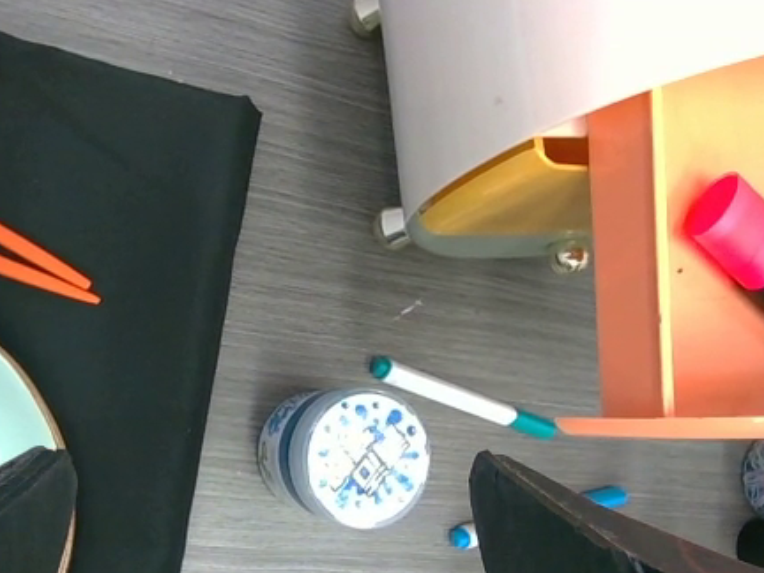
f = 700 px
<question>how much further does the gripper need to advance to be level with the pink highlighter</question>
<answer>About 0.097 m</answer>
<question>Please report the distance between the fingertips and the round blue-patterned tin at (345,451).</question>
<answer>About 0.162 m</answer>
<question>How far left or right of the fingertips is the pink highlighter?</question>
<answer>Right 0.161 m</answer>
